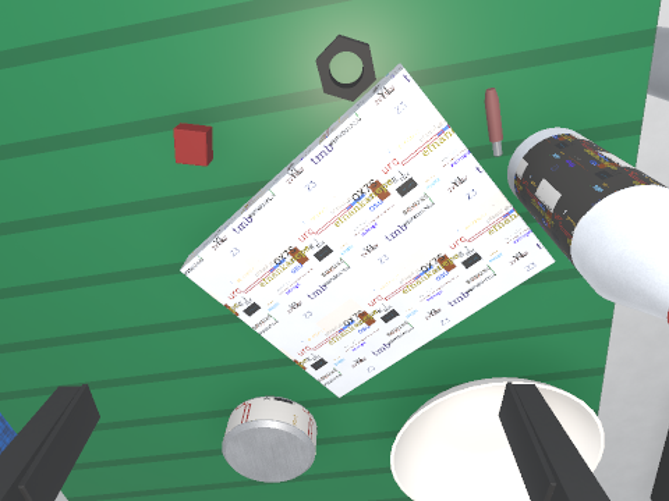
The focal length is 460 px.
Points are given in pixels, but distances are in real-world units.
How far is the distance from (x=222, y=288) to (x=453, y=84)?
212 millimetres

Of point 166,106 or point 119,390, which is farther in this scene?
point 119,390

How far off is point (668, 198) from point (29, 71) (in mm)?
358

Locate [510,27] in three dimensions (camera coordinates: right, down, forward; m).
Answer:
(0.104, -0.132, 0.269)

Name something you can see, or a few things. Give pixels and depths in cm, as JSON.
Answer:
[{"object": "bowl", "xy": [475, 443], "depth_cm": 44.5}, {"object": "can", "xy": [271, 439], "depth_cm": 40.1}, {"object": "plug", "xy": [494, 120], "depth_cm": 28.7}, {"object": "block", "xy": [193, 144], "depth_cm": 29.2}, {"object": "nut", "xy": [339, 86], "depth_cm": 27.2}, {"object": "bottle", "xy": [640, 244], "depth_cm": 18.7}]

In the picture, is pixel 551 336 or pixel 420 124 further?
pixel 551 336

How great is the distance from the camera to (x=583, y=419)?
39.2 centimetres

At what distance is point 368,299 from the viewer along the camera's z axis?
33.9cm

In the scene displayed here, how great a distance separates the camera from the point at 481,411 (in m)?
0.42

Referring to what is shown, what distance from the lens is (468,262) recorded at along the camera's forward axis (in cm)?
32.1

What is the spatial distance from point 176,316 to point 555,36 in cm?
33.9

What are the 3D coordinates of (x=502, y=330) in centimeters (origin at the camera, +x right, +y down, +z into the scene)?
(14.1, 6.7, 38.0)

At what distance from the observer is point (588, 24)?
10.51 inches

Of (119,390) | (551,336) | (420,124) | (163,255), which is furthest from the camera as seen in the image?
(119,390)

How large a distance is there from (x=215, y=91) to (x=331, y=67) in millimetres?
75

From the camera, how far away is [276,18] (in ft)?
0.89

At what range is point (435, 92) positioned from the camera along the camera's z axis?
288mm

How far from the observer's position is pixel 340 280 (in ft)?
1.08
